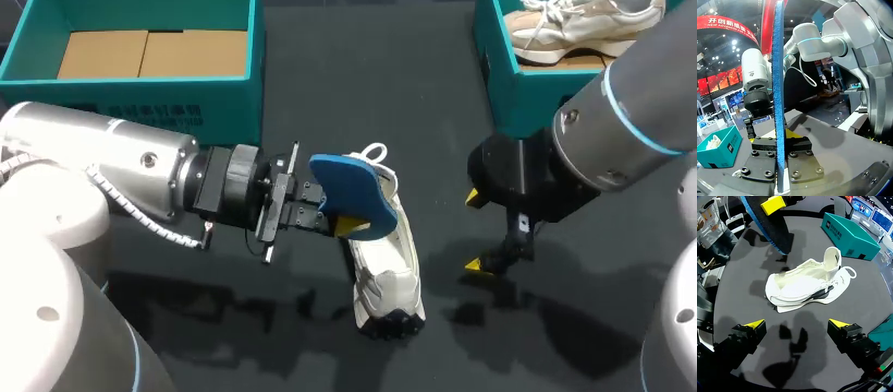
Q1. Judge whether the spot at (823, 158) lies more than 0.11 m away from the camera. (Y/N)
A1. Y

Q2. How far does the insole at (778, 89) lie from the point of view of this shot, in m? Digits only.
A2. 0.064

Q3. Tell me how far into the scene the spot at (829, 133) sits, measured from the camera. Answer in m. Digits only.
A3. 0.405

